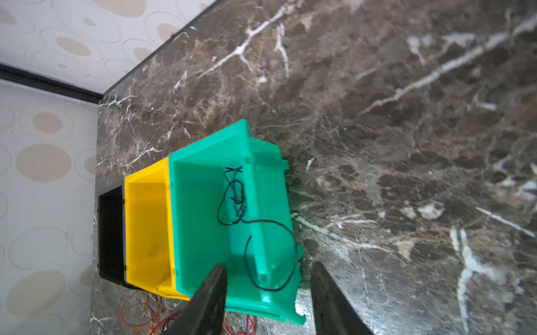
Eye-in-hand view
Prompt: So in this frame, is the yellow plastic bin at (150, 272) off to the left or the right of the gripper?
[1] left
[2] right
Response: 1

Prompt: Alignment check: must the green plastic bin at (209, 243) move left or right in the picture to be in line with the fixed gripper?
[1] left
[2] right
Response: 2

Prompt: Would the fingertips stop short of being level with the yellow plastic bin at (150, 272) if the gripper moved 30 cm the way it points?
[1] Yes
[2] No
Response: 2

